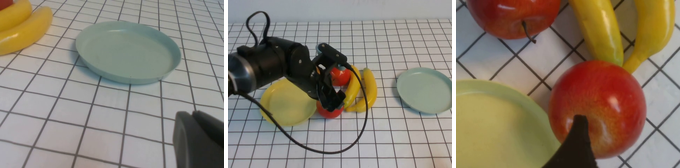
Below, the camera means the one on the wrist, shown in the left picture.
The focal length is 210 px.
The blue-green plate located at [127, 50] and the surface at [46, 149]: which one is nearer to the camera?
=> the surface at [46, 149]
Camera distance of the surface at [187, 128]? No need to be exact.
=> 4 in
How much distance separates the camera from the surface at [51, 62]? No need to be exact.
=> 14 in
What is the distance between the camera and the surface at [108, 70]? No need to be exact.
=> 14 in
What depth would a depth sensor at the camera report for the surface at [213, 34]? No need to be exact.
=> 20 in
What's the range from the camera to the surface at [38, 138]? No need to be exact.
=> 10 in
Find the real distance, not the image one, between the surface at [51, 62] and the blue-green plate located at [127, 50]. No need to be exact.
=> 6 in
